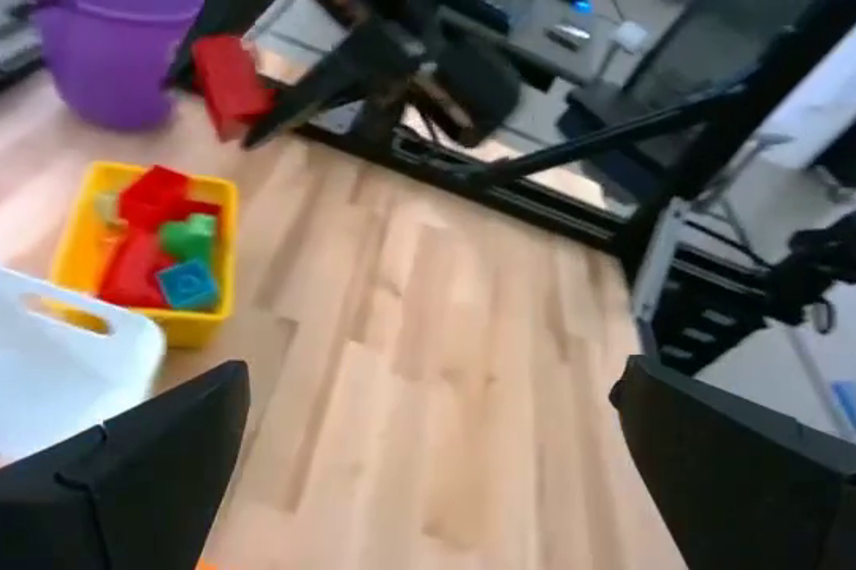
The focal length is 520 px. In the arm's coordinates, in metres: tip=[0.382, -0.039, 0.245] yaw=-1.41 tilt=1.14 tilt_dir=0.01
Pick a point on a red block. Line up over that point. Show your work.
Red block: pixel (240, 97)
Spot straight below the gripper: below the image
Offset right in the image ≈ -0.065 m
Offset up in the image ≈ 0.131 m
Image right, in the arm's axes = (cos(yaw), sin(yaw)) = (cos(-1.41), sin(-1.41)) = (0.160, -0.987)
Image up, in the arm's axes = (-sin(yaw), cos(yaw)) = (0.987, 0.160)
Move = offset right × image right + offset up × image up = -0.065 × (0.160, -0.987) + 0.131 × (0.987, 0.160) = (0.119, 0.085) m
New position = tip + move = (0.382, -0.039) + (0.119, 0.085) = (0.501, 0.046) m
Length of the move = √(0.119² + 0.085²) = 0.146 m
Lined up before the move (within 0.02 m)? 0.146 ≥ 0.02, so no
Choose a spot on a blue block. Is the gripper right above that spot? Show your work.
Blue block: pixel (189, 290)
Spot straight below the gripper: below the image
Offset right in the image ≈ -0.088 m
Offset up in the image ≈ 0.183 m
Image right, in the arm's axes = (cos(yaw), sin(yaw)) = (cos(-1.41), sin(-1.41)) = (0.160, -0.987)
Image up, in the arm's axes = (-sin(yaw), cos(yaw)) = (0.987, 0.160)
Move = offset right × image right + offset up × image up = -0.088 × (0.160, -0.987) + 0.183 × (0.987, 0.160) = (0.167, 0.116) m
New position = tip + move = (0.382, -0.039) + (0.167, 0.116) = (0.549, 0.077) m
Length of the move = √(0.167² + 0.116²) = 0.203 m
Lined up (within 0.02 m)? 0.203 ≥ 0.02, so no
